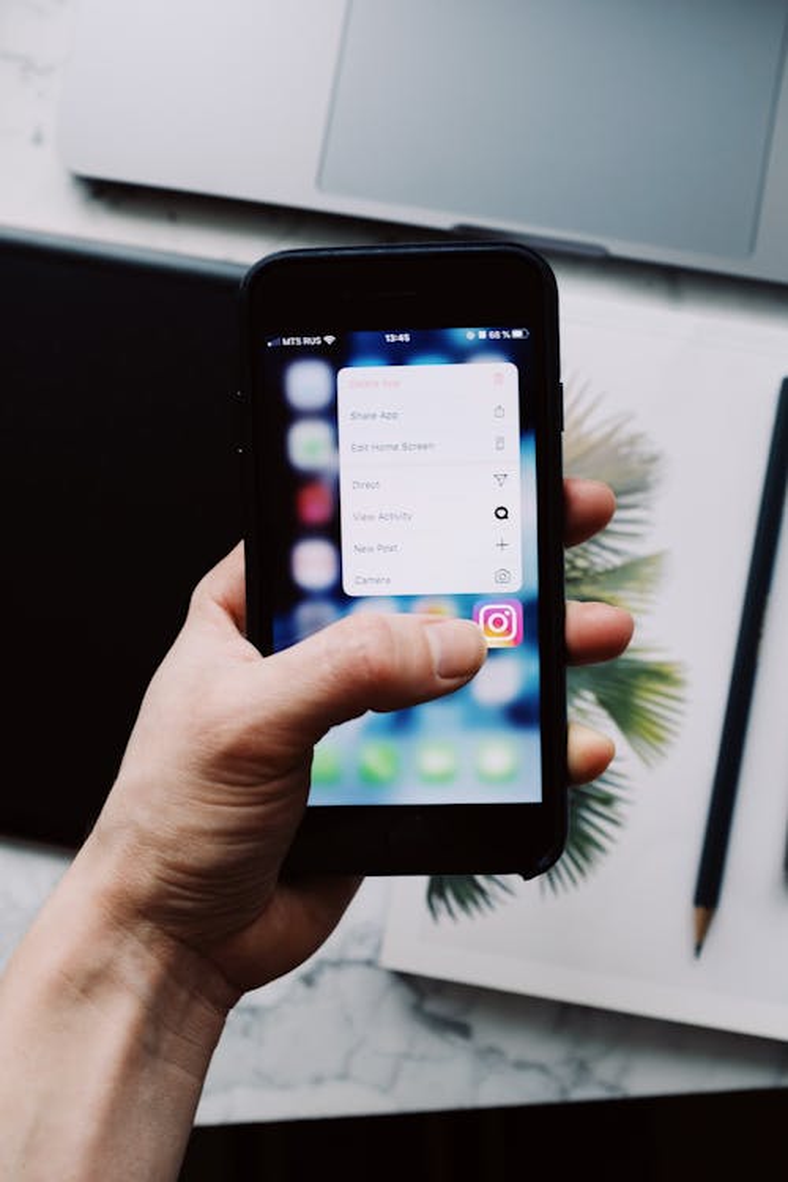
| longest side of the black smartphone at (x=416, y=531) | 0.140 m. |
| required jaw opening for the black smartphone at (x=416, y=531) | 0.070 m. |
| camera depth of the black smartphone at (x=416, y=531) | 0.355 m. |
